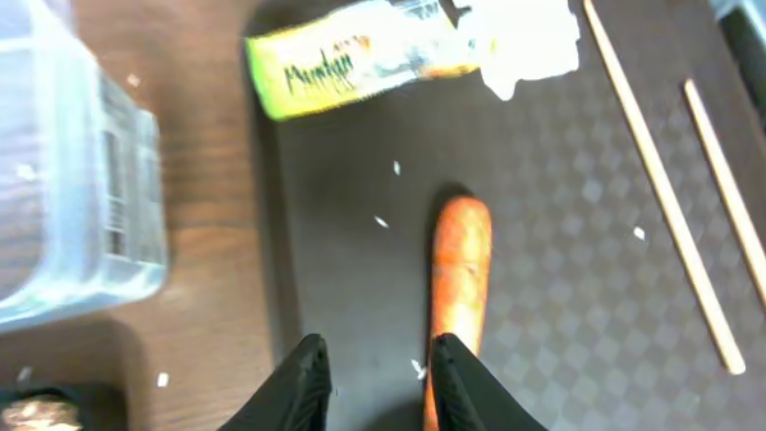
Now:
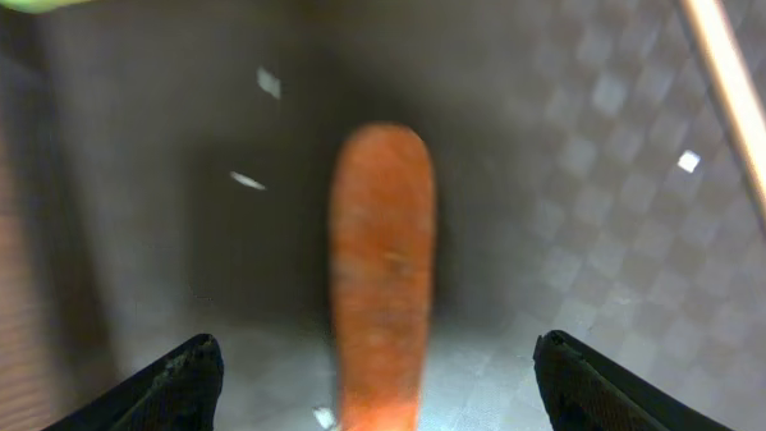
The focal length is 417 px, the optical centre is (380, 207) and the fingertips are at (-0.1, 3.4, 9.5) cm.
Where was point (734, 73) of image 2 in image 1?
[666, 184]
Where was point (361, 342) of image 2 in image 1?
[447, 314]
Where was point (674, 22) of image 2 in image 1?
[632, 151]
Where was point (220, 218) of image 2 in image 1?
[364, 241]
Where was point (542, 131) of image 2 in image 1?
[551, 208]
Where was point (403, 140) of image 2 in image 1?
[474, 207]
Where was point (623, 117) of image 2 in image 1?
[600, 203]
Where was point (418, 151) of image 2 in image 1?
[484, 212]
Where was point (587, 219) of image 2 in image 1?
[577, 261]
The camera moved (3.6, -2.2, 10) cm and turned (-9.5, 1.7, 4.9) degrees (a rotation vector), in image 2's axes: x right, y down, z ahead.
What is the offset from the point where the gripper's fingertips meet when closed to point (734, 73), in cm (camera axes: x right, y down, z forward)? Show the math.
Match in image 1: (666, 184)
Lens distortion: small
With the camera's turn undone = (666, 184) rotated by (9.5, -1.7, -4.9) degrees = (650, 90)
Parallax in x = 650 - 734 = -84 px
Pixels from centre = 650 - 380 = 270 px
Depth = (focal length * move right - pixels from centre * move ahead) / parallax = (417 * 3.6 - 270 * 10) / (-84) = (1501.2 - 2700) / (-84) = -1198.8 / (-84) = 14.3 cm
Right of the camera ~ 12.3 cm
Down from the camera ~ -4.7 cm
From the fingertips = (right, down, depth) - fingertips = (12.3, -4.7, 14.3) - (-0.1, 3.4, 9.5) = (12.4, -8.1, 4.8) cm
Would the fingertips close on that exact spot? no
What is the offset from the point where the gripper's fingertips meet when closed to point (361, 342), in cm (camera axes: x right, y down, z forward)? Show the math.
Match in image 1: (447, 314)
Lens distortion: small
With the camera's turn undone = (447, 314) rotated by (9.5, -1.7, -4.9) degrees = (438, 237)
Parallax in y = 237 - 342 = -105 px
Pixels from centre = 237 - 207 = 30 px
Depth = (focal length * move down - pixels from centre * move ahead) / parallax = (417 * (-2.2) - 30 * 10) / (-105) = (-917.4 - 300) / (-105) = -1217.4 / (-105) = 11.6 cm
Right of the camera = (x - centre x) * depth / focal length = (361 - 380) * 11.6 / 417 = -0.5 cm
Down from the camera = (y - centre y) * depth / focal length = (342 - 207) * 11.6 / 417 = 3.8 cm
From the fingertips = (right, down, depth) - fingertips = (-0.5, 3.8, 11.6) - (-0.1, 3.4, 9.5) = (-0.4, 0.4, 2.1) cm
Would the fingertips close on that exact spot? no
